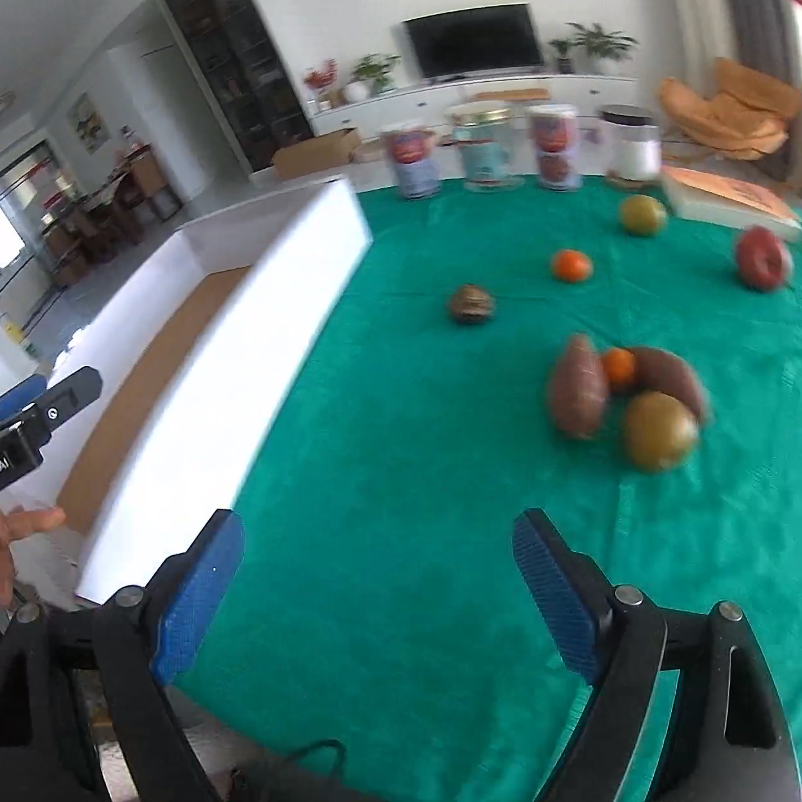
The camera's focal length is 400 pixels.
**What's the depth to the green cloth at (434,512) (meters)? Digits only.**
0.242

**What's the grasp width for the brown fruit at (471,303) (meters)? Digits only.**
0.040

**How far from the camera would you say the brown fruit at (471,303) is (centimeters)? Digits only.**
32.1

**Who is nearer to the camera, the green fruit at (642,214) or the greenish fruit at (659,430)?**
greenish fruit

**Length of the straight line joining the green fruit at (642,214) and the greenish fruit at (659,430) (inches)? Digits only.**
11.5

